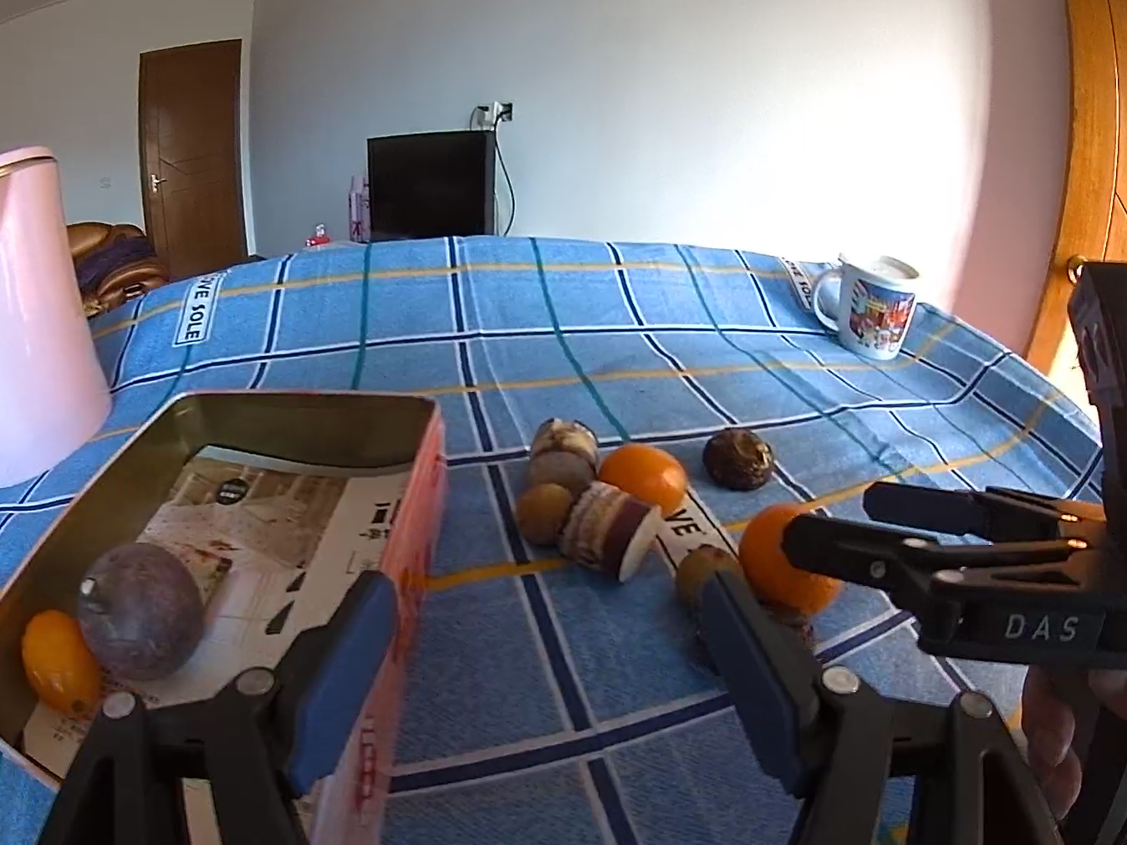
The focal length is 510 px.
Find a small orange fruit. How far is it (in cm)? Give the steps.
Position in the image: (642, 471)
Edge pixels: (610, 453), (684, 495)
Size in the image = sqrt((684 - 610)**2 + (495 - 453)**2) = 85 px
True size ~ 3.8 cm
Depth = focal length * true size / size in the image = 510 * 3.8 / 85 = 22.8 cm
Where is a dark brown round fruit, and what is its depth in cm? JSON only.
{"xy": [140, 607], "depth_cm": 11.6}
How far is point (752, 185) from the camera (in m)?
1.116
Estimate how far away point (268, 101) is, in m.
2.704
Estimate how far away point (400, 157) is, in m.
1.715
